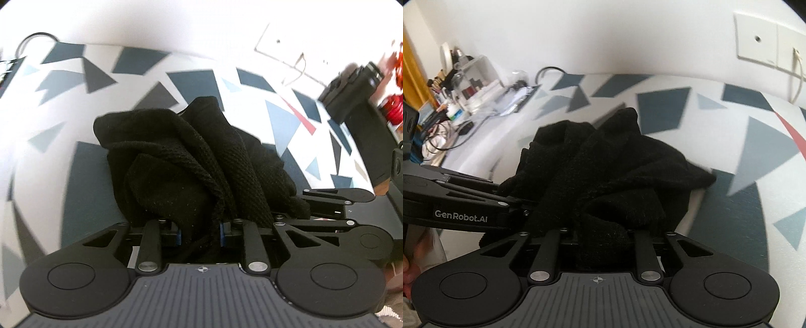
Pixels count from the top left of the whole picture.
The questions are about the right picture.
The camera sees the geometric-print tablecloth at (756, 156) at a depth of 17.8 centimeters.
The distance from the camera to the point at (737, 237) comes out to 13.8 centimeters.
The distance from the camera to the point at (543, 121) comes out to 39.3 centimeters.
